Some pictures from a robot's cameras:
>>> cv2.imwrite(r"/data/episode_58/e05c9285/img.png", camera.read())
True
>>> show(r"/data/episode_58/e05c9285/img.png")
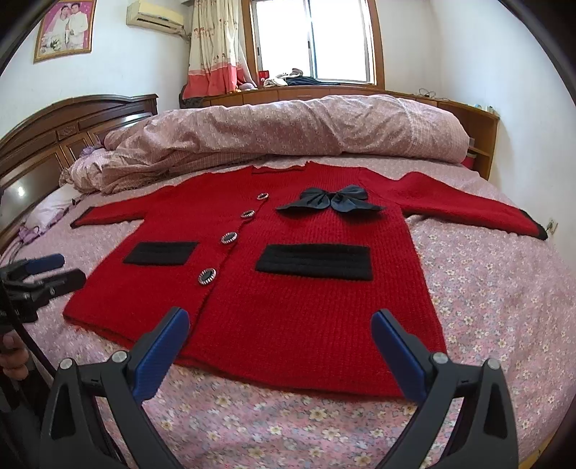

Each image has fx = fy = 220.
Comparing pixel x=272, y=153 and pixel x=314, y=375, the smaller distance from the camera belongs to pixel x=314, y=375.
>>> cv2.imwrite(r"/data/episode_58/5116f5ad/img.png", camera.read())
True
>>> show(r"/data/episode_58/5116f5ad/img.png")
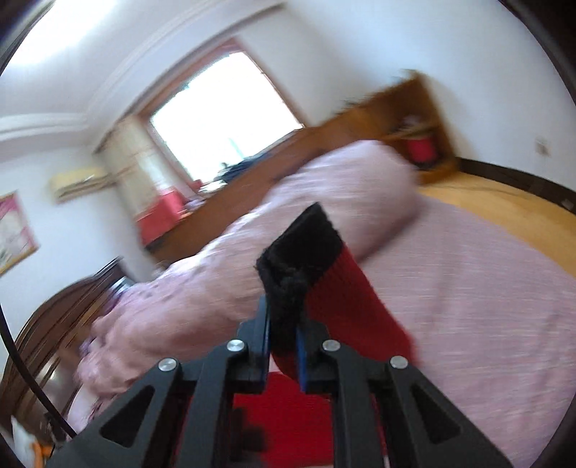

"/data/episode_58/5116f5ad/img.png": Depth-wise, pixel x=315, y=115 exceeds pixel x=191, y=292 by 1591 millimetres.
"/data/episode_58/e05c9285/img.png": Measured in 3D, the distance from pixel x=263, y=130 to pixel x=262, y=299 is 481 millimetres.
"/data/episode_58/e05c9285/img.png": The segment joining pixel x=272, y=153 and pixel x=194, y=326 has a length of 514 millimetres.
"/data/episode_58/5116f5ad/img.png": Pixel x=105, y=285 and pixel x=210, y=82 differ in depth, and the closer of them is pixel x=105, y=285.
